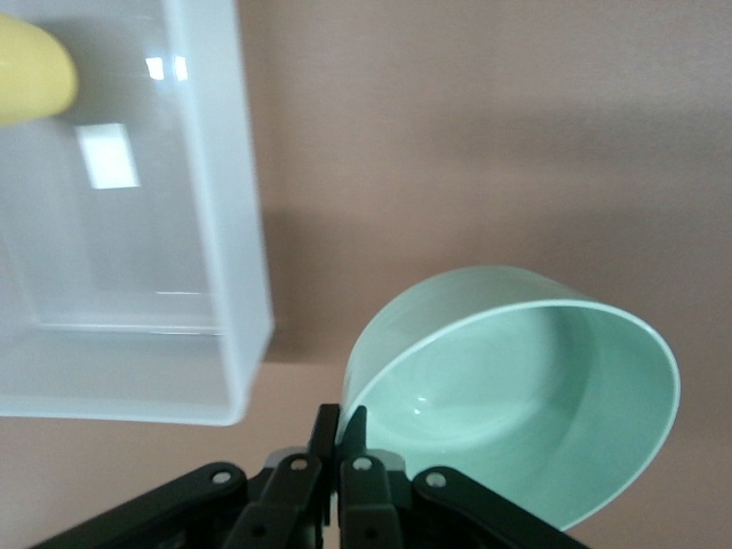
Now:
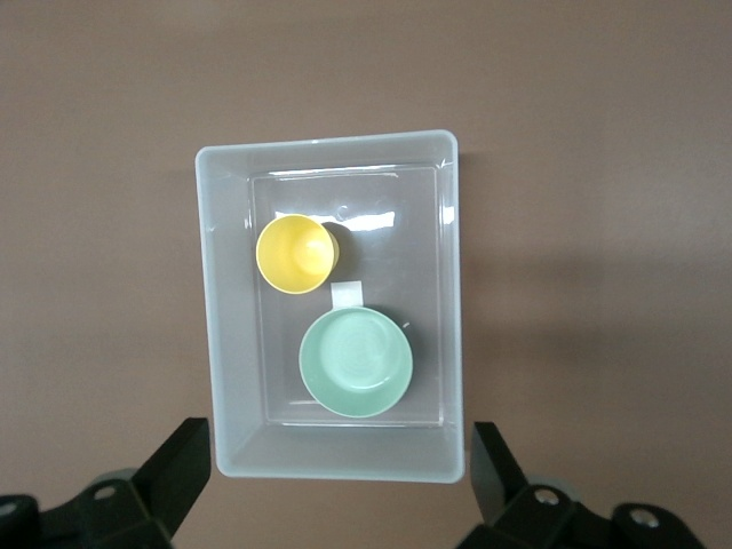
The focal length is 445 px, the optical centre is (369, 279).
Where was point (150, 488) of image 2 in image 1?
on the gripper
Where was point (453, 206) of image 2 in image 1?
out of view
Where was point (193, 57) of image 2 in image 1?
out of view
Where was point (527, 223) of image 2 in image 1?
[376, 18]
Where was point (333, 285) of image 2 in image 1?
[82, 129]
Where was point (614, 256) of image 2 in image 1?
[515, 80]
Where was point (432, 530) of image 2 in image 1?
[269, 450]
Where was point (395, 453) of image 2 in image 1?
[177, 376]
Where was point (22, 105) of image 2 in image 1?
out of view
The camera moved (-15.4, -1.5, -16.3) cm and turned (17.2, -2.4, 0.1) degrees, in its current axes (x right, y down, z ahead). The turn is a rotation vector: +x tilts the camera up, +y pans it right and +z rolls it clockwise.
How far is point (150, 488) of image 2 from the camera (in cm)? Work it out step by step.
Match in image 1: it moves with the camera, so can't triangulate
Estimated depth ≈ 11.4 cm
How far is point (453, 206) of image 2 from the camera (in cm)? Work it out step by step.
Match in image 1: out of view, so can't triangulate
Estimated depth ≈ 38.9 cm
